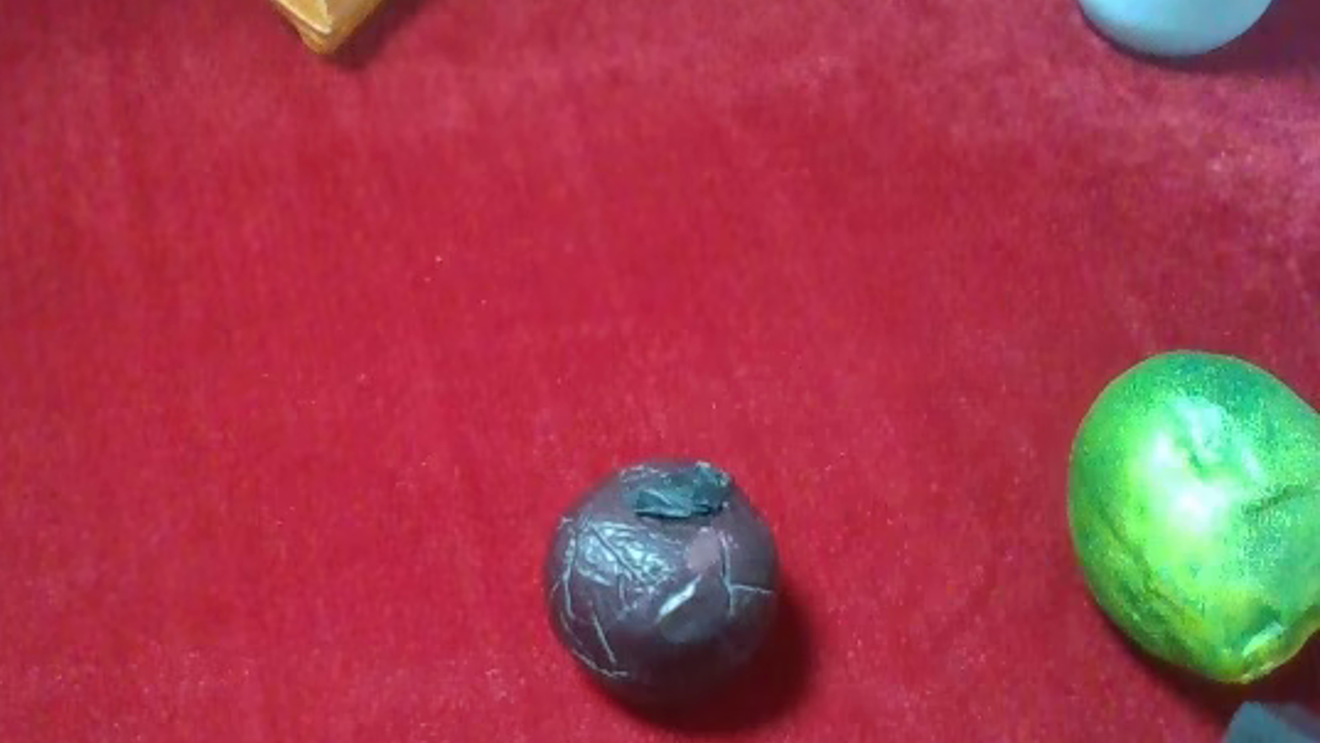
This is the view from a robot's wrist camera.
If the red cloth near (197, 360) were pushed to the right in the image, would it end up nearer the photo's centre?
Answer:
yes
After a pan to centre the red cloth near (197, 360) that stops halfway, on which side of centre does the red cloth near (197, 360) remain, right or left?
Answer:
left
